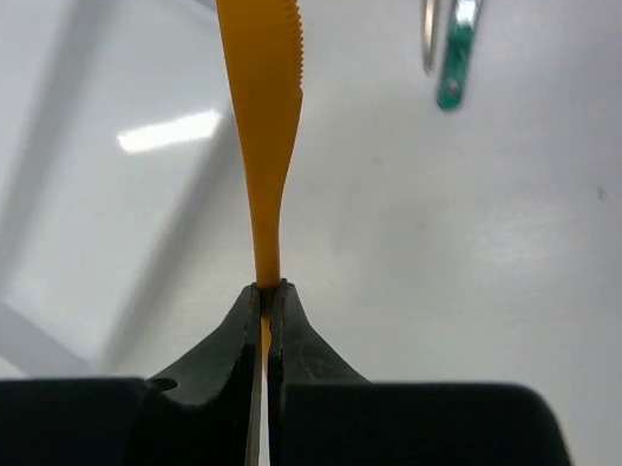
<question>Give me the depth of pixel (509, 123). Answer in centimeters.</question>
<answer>approx. 24.3 centimeters</answer>
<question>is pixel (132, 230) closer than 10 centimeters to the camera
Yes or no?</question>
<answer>no</answer>
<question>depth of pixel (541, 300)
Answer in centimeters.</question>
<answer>approx. 26.6 centimeters</answer>
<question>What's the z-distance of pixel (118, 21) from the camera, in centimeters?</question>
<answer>approx. 26.0 centimeters</answer>
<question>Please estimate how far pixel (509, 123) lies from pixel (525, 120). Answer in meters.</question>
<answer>approx. 0.008 meters</answer>
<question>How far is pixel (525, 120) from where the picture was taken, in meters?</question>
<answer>approx. 0.241 meters</answer>
